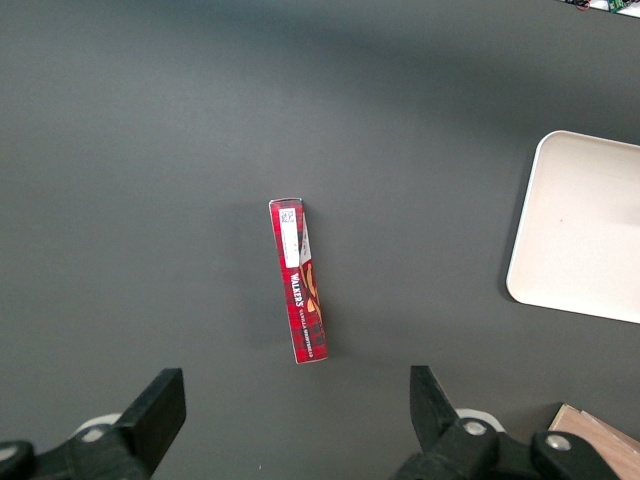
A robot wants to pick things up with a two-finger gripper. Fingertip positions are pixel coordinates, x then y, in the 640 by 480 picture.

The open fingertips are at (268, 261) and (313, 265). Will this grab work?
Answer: Yes

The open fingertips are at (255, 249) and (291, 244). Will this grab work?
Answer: No

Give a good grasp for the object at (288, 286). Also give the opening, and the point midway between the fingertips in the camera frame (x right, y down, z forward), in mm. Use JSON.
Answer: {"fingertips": [[277, 282], [312, 277]], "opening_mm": 47, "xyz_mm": [-37, 46, 516]}

